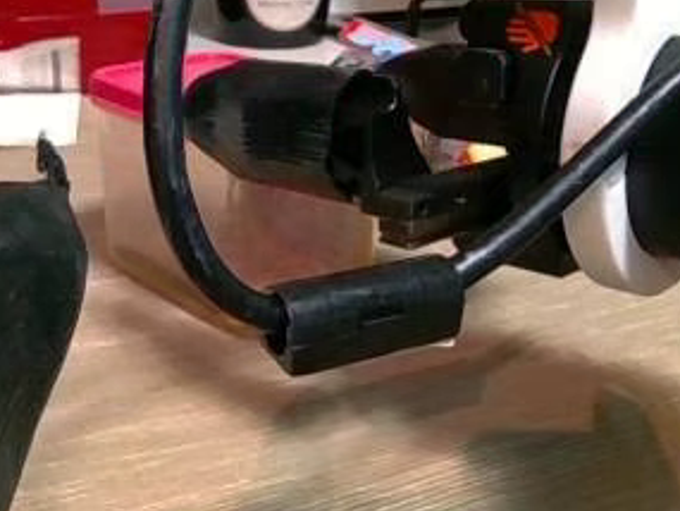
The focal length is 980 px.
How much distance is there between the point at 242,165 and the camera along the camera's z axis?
0.23m

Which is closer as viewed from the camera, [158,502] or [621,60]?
[621,60]

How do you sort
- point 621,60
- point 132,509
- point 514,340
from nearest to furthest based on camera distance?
point 621,60 < point 132,509 < point 514,340

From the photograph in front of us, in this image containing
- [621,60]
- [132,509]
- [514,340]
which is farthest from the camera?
[514,340]

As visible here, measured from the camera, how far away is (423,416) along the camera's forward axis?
248 millimetres

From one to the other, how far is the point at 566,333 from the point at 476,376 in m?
0.04

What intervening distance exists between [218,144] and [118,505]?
3.31 inches

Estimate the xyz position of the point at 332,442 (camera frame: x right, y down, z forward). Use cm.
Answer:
(-0.2, 4.4, 23.6)

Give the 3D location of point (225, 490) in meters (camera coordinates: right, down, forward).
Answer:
(-0.025, 0.051, 0.219)

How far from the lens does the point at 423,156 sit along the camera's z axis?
0.663ft

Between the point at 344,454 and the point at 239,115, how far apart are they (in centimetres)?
8.3

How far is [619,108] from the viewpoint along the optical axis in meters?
0.17

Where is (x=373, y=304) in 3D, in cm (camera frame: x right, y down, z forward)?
(0.5, 0.7, 15.0)

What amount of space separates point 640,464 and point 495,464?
0.04 metres

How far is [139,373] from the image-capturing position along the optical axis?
26.0 cm

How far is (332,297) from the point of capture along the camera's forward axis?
14.8 centimetres

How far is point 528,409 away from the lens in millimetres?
256

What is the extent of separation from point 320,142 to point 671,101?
68 mm

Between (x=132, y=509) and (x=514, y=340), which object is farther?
(x=514, y=340)

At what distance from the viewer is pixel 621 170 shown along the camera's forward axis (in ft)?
0.59

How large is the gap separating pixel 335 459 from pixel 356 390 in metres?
0.03

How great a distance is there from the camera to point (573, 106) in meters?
0.18
